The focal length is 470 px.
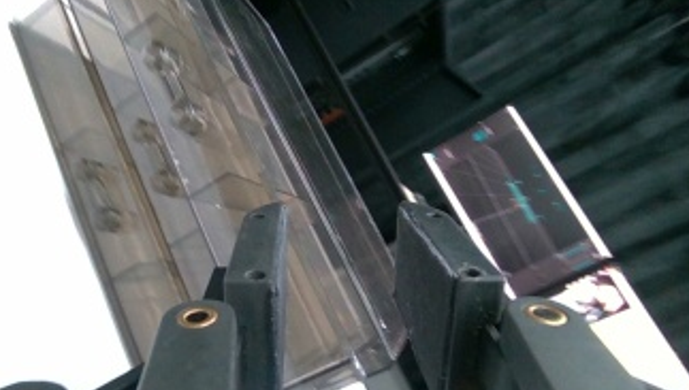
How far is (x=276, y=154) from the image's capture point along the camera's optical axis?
7.58 inches

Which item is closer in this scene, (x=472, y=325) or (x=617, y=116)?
(x=472, y=325)

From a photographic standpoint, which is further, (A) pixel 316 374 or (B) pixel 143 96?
(B) pixel 143 96

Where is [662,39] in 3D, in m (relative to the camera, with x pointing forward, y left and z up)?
(1.718, -1.092, 0.537)

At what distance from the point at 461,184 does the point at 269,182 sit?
1407 mm

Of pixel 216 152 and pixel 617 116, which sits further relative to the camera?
pixel 617 116

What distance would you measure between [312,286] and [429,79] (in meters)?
1.659

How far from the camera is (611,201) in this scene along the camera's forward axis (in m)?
1.692

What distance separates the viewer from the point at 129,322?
19.2cm

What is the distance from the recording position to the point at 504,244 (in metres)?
1.486

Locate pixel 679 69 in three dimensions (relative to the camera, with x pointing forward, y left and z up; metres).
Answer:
(1.693, -1.132, 0.427)

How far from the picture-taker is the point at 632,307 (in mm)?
1436

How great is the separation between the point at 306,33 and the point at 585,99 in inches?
44.38

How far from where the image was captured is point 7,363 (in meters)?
0.141

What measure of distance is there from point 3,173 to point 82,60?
0.223 ft

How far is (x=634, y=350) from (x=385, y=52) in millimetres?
1259

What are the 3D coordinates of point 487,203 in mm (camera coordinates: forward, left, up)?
(1511, -446, -28)

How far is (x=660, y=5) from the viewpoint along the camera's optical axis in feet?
5.680

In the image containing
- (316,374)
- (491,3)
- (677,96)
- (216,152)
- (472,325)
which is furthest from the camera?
(491,3)

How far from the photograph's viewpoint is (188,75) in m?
0.197

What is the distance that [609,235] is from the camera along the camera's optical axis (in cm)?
167.9

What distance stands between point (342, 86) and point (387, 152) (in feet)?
1.506

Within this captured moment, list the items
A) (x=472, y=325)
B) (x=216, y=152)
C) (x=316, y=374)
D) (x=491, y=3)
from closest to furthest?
(x=472, y=325) < (x=316, y=374) < (x=216, y=152) < (x=491, y=3)
